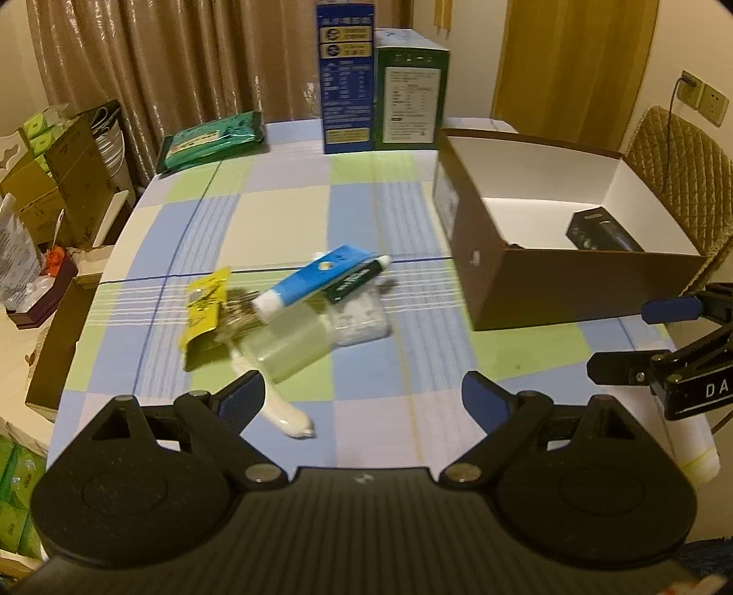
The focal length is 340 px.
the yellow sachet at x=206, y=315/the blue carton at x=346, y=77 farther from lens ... the blue carton
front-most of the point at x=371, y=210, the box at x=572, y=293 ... the box at x=572, y=293
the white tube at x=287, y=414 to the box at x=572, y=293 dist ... 30 centimeters
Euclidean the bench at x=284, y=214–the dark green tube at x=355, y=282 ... 19 centimeters
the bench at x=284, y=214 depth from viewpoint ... 47 centimeters
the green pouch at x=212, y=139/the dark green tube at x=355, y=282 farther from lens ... the green pouch
